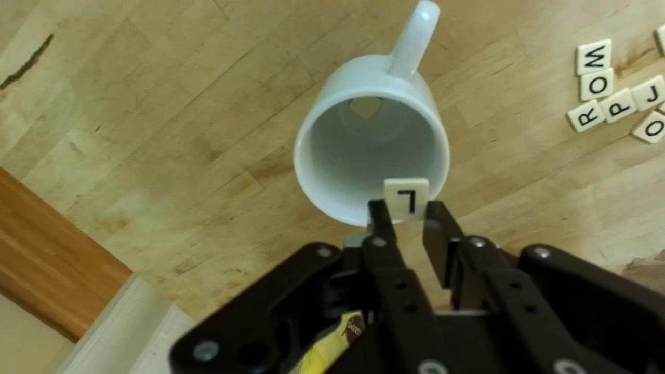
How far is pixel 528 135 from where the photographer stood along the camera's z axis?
28.4cm

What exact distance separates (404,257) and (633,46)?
23.3cm

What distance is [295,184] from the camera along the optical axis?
0.334 m

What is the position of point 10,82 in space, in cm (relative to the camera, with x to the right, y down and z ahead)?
(-26.7, -8.8, 31.4)

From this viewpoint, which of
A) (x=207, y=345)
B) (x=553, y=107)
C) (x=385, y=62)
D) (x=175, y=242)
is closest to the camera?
(x=207, y=345)

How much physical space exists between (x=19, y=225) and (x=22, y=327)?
0.733m

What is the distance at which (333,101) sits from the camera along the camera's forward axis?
0.615 feet

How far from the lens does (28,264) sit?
1.860 m

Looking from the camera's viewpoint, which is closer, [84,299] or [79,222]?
[79,222]

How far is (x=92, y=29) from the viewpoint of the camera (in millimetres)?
283

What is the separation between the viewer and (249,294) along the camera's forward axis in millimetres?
100

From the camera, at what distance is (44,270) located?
1869 millimetres

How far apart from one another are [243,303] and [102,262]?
2.018 m

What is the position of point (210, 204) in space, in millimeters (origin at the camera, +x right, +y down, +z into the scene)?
(-118, 15, 359)

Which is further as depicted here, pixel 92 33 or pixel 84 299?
pixel 84 299

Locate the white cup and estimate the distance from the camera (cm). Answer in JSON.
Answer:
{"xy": [372, 150], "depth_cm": 28.6}

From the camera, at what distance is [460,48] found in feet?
0.846

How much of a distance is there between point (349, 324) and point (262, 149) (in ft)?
0.628
